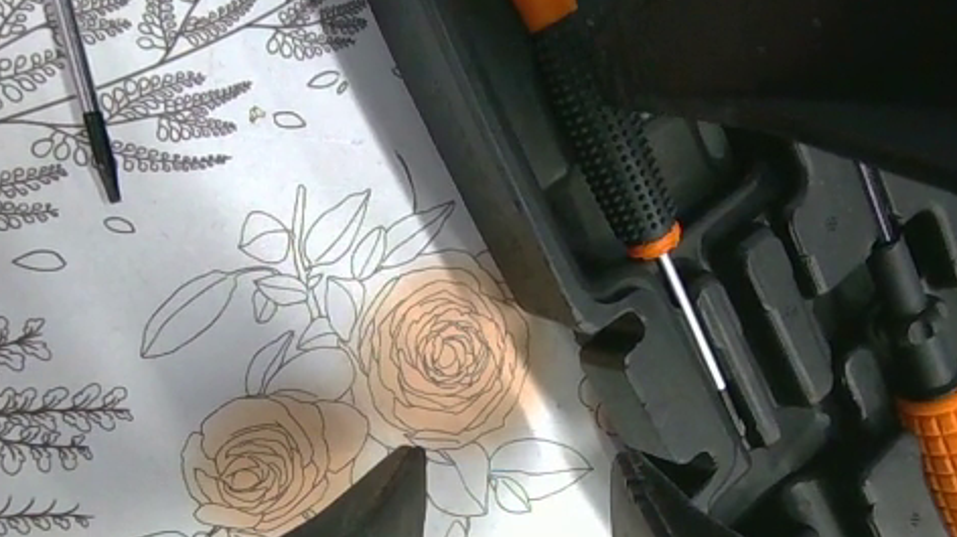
Query: Does the screwdriver at 607,140 lie left or right of the jaws?
Result: Right
Query: Please estimate the fingertips' distance from the tool case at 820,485. A rough figure will do. Write numbers in words.
Result: Eighty-nine millimetres
Query: if the hand moves 20 millimetres straight ahead, does it still fall short of the screwdriver at 607,140
Result: Yes
